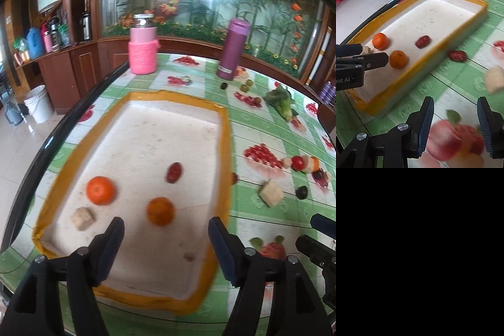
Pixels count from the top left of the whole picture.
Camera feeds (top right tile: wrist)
range to the surface at column 500, row 101 - 18 cm
spatial distance the surface at column 463, row 51 to the surface at column 452, row 155 - 16 cm
the surface at column 452, row 155 depth value - 17 cm
the surface at column 362, row 117 camera range - 22 cm
farthest of the surface at column 337, row 27 and the surface at column 495, row 97 - the surface at column 337, row 27
